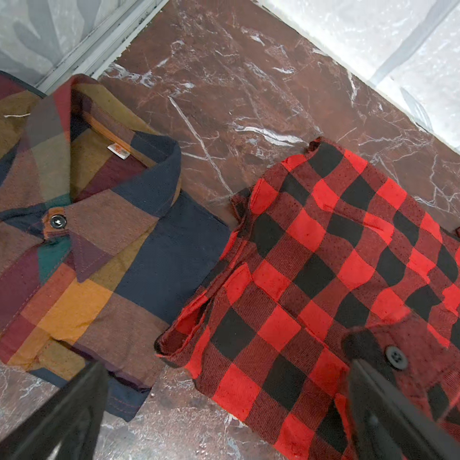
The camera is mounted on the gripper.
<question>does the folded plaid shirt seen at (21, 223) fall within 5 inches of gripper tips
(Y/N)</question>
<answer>N</answer>
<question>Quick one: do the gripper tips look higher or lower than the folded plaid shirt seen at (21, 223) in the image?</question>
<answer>lower</answer>
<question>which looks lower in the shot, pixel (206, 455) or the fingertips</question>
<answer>pixel (206, 455)</answer>
